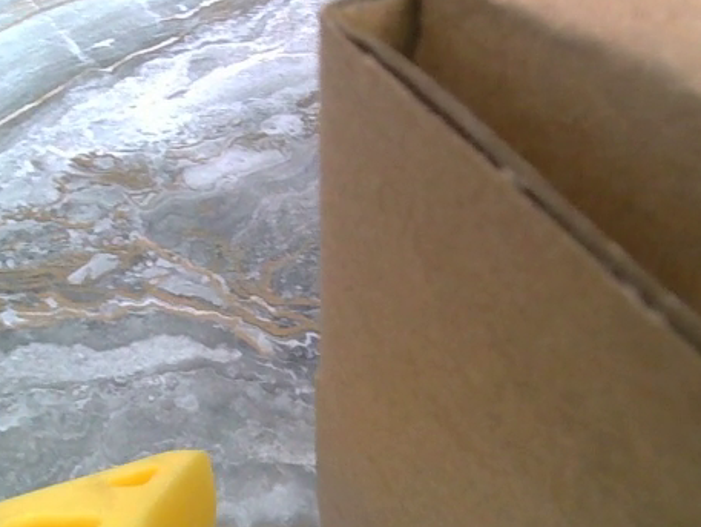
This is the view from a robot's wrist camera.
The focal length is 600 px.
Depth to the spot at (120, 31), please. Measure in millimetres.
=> 269
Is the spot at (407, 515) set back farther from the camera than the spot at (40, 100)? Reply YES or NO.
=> NO
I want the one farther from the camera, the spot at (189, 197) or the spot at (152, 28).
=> spot at (152, 28)
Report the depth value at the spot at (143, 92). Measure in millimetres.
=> 250
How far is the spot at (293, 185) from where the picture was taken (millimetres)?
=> 234
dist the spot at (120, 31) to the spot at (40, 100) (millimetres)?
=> 51
